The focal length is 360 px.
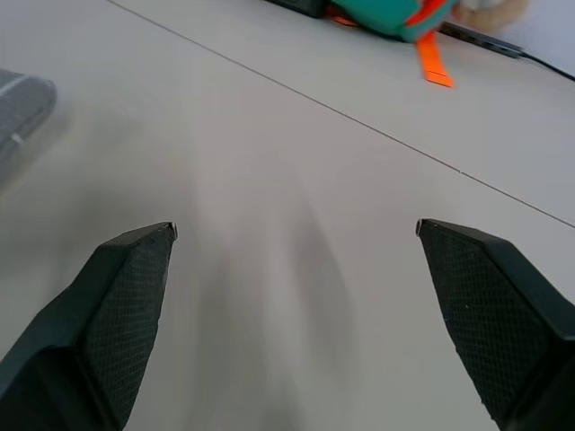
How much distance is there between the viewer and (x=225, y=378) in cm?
11.6

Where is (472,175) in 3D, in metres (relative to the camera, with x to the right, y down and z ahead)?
(0.129, -0.027, 0.240)

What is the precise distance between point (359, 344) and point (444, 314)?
0.053m

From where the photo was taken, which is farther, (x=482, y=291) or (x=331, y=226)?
(x=331, y=226)

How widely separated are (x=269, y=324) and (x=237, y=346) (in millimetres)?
15

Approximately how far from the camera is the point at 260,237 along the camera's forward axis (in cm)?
15.9

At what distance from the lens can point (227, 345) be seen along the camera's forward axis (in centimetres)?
12.4

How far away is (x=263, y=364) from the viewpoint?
12.2 cm

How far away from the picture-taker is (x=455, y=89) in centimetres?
36.7

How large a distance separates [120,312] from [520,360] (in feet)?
0.240

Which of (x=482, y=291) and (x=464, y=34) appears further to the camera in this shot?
(x=464, y=34)

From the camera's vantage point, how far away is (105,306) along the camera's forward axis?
2.44 inches

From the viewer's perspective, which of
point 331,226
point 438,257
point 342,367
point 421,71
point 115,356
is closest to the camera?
point 115,356

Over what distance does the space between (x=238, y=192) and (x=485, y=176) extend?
0.176m

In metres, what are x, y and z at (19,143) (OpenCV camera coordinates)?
(-0.115, -0.031, 0.153)

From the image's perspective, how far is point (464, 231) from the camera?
3.31 inches

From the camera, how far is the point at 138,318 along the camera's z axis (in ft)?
0.245

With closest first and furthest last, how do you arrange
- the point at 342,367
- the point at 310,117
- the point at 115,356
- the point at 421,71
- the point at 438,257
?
the point at 115,356 < the point at 438,257 < the point at 342,367 < the point at 310,117 < the point at 421,71

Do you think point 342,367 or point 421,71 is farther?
point 421,71

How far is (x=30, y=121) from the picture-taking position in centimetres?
15.4

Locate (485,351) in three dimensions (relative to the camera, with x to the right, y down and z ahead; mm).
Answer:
(41, 27, 70)

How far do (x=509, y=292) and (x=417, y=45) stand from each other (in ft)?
1.521
